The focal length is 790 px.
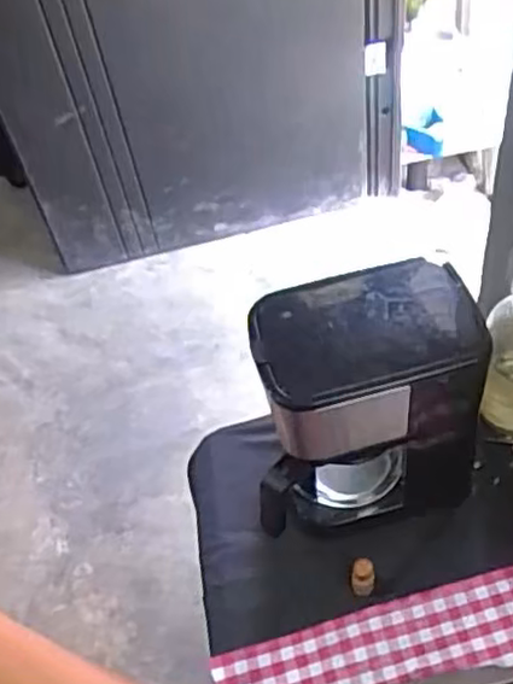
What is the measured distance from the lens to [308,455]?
2.243 ft

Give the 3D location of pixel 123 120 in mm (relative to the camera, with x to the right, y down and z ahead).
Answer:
(-281, -481, 1827)

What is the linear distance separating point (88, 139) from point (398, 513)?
130.2cm

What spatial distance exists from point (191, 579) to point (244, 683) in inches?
35.87

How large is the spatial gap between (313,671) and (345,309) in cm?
35.2

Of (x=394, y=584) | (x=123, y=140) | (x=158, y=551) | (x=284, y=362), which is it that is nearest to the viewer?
(x=284, y=362)

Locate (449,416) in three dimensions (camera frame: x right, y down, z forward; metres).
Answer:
(0.227, 0.089, 0.895)

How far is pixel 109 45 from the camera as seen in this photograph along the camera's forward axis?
164.8 centimetres

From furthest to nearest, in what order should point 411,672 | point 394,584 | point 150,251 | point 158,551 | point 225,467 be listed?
1. point 150,251
2. point 158,551
3. point 225,467
4. point 394,584
5. point 411,672

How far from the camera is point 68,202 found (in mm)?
2005

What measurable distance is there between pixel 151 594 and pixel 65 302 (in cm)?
81.9

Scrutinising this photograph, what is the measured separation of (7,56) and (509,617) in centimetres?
142.6

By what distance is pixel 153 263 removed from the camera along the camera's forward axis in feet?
7.12

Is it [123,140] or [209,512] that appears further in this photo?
[123,140]

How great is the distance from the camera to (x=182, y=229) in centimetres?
216.9

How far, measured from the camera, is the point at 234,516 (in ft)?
2.81

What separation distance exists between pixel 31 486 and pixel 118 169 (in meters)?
0.76

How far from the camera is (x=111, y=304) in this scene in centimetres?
212.9

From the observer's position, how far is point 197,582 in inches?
63.68

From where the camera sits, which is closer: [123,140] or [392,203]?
[123,140]

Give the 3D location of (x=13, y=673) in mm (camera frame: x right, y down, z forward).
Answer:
(-136, 190, 456)

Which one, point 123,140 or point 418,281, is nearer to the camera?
point 418,281

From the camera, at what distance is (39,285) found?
215.9 cm
